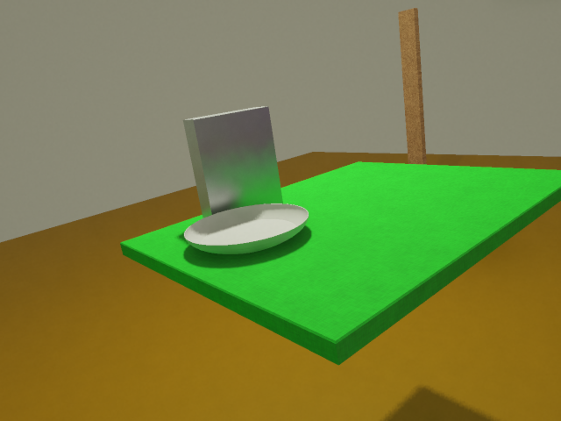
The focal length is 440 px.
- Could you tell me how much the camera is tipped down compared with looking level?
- 16°
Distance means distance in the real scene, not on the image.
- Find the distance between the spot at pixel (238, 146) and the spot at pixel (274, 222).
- 18.9 cm
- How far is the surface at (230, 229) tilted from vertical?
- 89°
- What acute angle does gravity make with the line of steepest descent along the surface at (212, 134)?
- 0°
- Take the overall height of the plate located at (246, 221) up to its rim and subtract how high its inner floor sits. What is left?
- 2.5 cm
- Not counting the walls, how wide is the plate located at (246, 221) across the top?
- 22.8 cm
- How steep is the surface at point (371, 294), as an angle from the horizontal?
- 0°
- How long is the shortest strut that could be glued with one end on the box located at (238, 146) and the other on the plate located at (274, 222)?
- 2.9 cm
